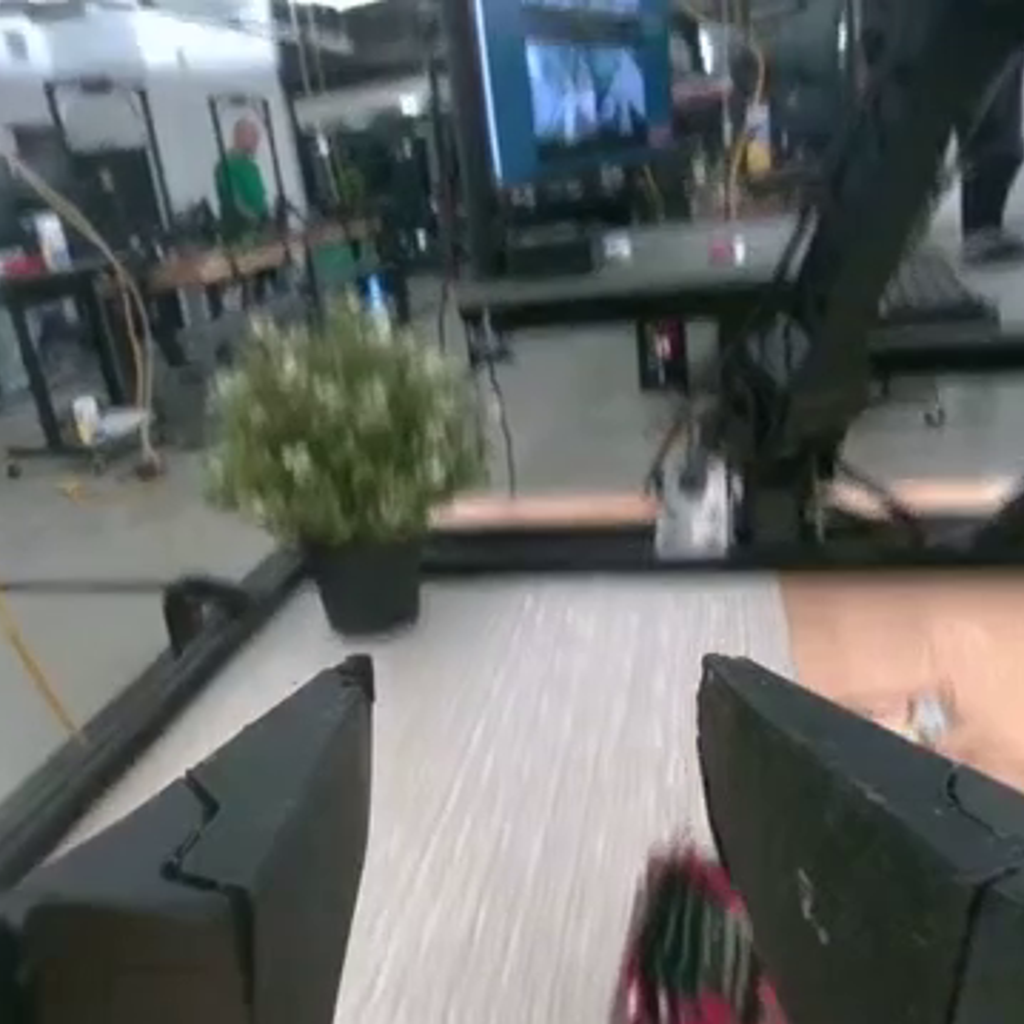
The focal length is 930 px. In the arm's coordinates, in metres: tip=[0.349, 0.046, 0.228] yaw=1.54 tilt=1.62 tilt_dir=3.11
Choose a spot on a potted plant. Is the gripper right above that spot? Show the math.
Potted plant: pixel (343, 443)
Going straight down, the gripper lands: below the picture
Error right in the picture ~ -0.077 m
Error up in the picture ~ 0.433 m
Picture right, in the arm's axes = (cos(yaw), sin(yaw)) = (cos(1.54), sin(1.54)) = (0.031, 1.000)
Picture up, in the arm's axes = (-sin(yaw), cos(yaw)) = (-1.000, 0.031)
Move = error right * picture right + error up * picture up = -0.077 * (0.031, 1.000) + 0.433 * (-1.000, 0.031) = (-0.435, -0.064) m
New position = tip + move = (0.349, 0.046) + (-0.435, -0.064) = (-0.086, -0.018) m
Length of the move = sqrt((-0.435)**2 + (-0.064)**2) = 0.440 m
Lined up (within 0.02 m)? 0.440 >= 0.02, so no
